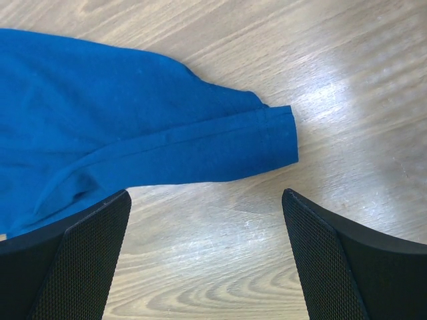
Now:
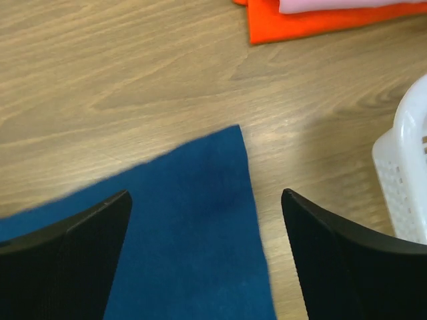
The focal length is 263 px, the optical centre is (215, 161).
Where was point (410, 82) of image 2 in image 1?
out of view
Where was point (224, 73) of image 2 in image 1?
out of view
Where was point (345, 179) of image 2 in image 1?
[385, 32]
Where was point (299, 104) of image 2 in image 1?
out of view
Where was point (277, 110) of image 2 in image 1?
out of view
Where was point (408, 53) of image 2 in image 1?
out of view
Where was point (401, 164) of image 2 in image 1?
out of view
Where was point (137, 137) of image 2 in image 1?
[128, 33]
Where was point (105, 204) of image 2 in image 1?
on the gripper
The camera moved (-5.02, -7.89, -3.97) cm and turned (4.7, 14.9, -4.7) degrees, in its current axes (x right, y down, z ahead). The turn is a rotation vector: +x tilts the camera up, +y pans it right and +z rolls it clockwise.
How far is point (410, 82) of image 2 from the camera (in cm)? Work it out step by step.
Same point in image 1: out of view, so can't triangulate
Estimated depth ≈ 23.5 cm
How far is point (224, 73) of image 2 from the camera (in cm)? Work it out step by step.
Same point in image 1: out of view, so can't triangulate
Estimated depth ≈ 24.3 cm
